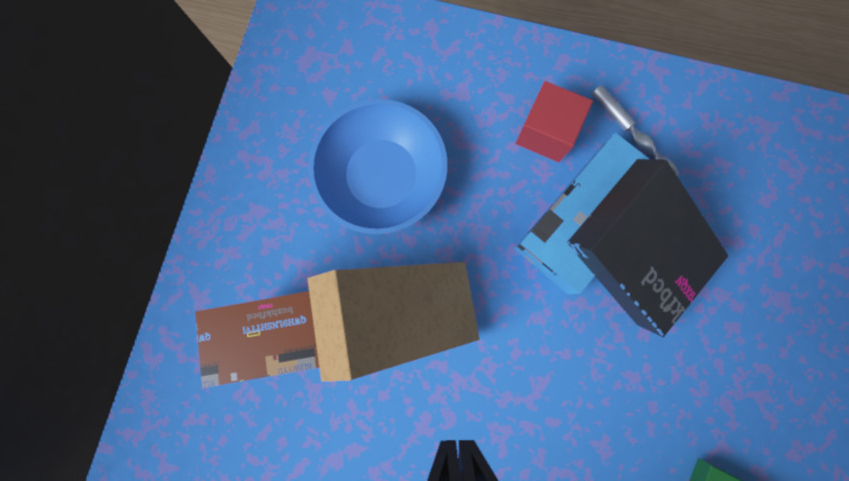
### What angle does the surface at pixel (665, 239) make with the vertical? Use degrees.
61°

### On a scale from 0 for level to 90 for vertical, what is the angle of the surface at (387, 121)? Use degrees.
44°

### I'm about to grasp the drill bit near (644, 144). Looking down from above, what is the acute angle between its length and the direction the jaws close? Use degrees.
53°

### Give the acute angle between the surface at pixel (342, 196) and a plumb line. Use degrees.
50°

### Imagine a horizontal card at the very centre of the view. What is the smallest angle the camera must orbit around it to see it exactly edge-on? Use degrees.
82°

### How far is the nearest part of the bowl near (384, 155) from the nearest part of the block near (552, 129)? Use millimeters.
58 mm

